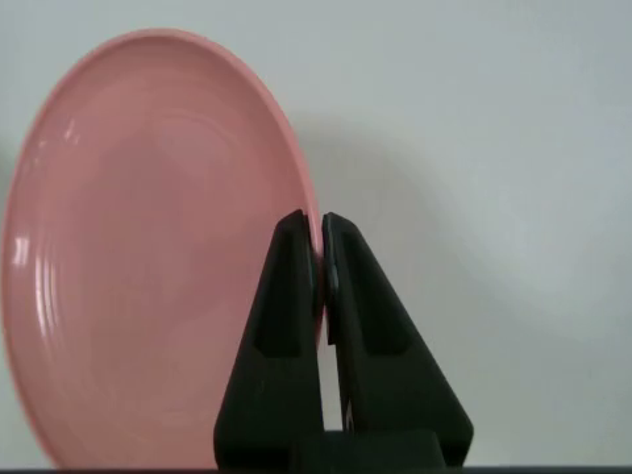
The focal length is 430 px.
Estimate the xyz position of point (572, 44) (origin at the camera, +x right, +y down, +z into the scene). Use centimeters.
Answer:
(13.7, -10.4, 23.8)

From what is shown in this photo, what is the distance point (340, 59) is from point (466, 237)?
12.3 centimetres

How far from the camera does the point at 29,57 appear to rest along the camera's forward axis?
0.875ft

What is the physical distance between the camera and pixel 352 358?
0.083 metres

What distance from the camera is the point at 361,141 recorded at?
9.18 inches

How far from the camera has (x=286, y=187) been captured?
0.448 ft

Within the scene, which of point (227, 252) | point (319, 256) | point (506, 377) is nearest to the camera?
point (319, 256)

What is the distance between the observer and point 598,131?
0.224 meters

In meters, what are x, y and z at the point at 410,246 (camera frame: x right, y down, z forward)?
(0.046, 0.005, 0.216)

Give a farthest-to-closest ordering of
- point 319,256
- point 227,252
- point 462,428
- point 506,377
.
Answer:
point 506,377 > point 227,252 > point 319,256 > point 462,428

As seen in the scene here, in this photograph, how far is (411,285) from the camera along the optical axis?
0.211 m

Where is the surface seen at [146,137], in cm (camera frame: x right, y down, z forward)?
(-6.7, -3.9, 16.3)

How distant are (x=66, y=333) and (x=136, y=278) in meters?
0.047

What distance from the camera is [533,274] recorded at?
0.208m

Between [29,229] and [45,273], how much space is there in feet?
0.069

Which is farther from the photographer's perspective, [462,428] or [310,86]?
[310,86]

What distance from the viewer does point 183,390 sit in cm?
16.2

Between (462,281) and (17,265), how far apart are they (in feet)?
0.679

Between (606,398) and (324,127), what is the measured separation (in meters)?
0.183

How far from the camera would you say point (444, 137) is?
23.0cm

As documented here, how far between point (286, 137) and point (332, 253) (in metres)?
0.037

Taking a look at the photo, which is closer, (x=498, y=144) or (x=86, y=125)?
(x=86, y=125)

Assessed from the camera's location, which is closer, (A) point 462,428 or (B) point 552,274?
(A) point 462,428
